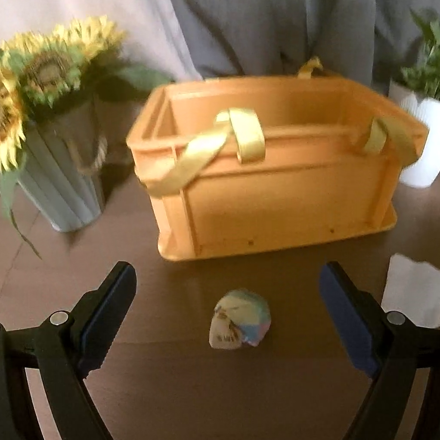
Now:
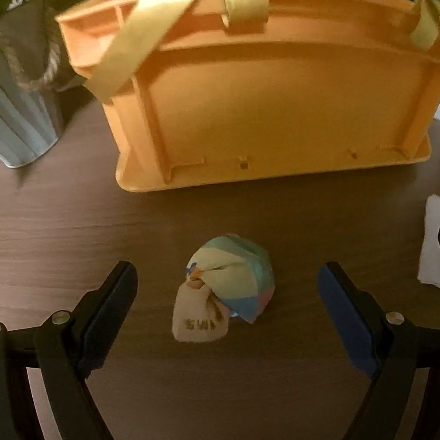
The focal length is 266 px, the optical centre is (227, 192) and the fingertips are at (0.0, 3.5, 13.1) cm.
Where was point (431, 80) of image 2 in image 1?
[388, 170]
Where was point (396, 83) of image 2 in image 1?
[361, 177]
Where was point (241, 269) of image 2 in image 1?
[249, 309]
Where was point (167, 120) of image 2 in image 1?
[198, 213]
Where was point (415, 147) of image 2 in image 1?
[380, 219]
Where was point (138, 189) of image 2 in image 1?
[176, 258]
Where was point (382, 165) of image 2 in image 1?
[354, 235]
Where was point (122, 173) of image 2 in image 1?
[164, 247]
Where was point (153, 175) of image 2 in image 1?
[188, 249]
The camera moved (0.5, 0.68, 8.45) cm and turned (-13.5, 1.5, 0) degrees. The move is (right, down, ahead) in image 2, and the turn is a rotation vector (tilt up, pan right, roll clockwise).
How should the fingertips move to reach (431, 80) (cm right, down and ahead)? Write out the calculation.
Same point in image 1: (388, 170)
Lens distortion: too large to triangulate
Depth ≈ 14.2 cm
Right of the camera ≈ 15.4 cm
Down from the camera ≈ -8.5 cm
From the fingertips = (right, down, depth) - fingertips = (15.4, -8.5, 14.2) - (0.0, 3.5, 13.1) = (15.4, -12.0, 1.1) cm
Would the fingertips close on that exact spot? no
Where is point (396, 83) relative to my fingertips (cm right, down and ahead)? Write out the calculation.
Same point in image 1: (361, 177)
Lens distortion: too large to triangulate
Depth ≈ 14.6 cm
Right of the camera ≈ 11.8 cm
Down from the camera ≈ -7.6 cm
From the fingertips = (right, down, depth) - fingertips = (11.8, -7.6, 14.6) - (0.0, 3.5, 13.1) = (11.8, -11.1, 1.5) cm
Would the fingertips close on that exact spot? no
